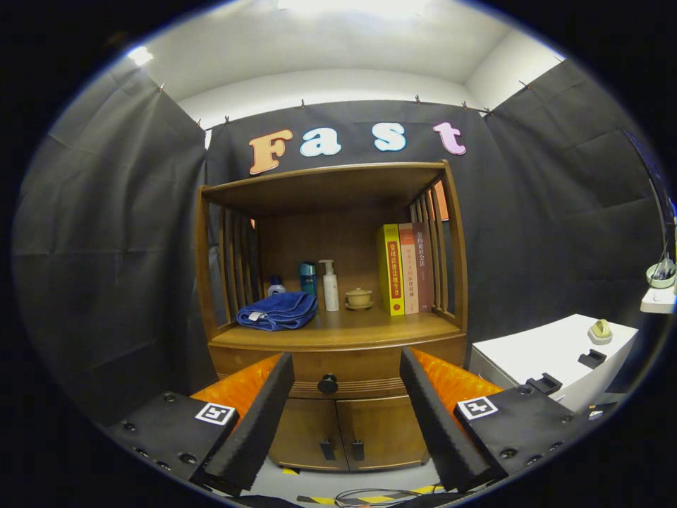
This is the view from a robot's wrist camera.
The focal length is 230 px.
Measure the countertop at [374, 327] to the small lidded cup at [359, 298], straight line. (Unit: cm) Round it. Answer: 20 centimetres
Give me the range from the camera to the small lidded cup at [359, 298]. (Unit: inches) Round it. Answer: 28 inches
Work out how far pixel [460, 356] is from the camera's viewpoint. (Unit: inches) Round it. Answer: 15 inches
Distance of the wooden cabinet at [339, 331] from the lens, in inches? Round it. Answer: 20 inches
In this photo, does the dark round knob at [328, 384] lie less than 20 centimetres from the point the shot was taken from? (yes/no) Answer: No
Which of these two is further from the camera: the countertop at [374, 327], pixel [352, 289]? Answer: Pixel [352, 289]
